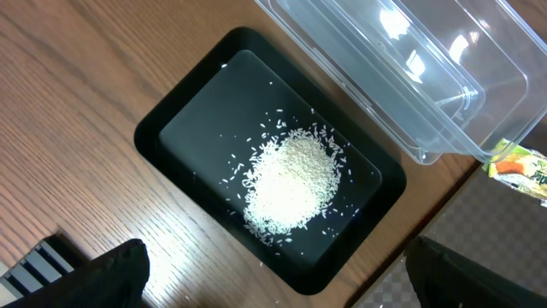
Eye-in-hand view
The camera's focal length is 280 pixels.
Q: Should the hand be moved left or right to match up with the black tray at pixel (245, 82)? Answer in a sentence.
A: In the photo, the black tray at pixel (245, 82) is found to the left of the gripper.
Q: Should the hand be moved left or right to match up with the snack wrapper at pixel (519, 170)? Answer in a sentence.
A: In the photo, the snack wrapper at pixel (519, 170) is found to the right of the gripper.
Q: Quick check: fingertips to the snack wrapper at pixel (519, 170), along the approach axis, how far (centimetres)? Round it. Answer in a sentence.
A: Along where the gripper points, the separation between its tips and the snack wrapper at pixel (519, 170) is 24 cm.
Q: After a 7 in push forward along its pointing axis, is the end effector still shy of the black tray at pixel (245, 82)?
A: Yes.
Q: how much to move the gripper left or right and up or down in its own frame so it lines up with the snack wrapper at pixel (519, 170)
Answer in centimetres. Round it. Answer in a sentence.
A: To line the gripper up with the snack wrapper at pixel (519, 170) in its own frame, it should move 32 cm right and 10 cm down.
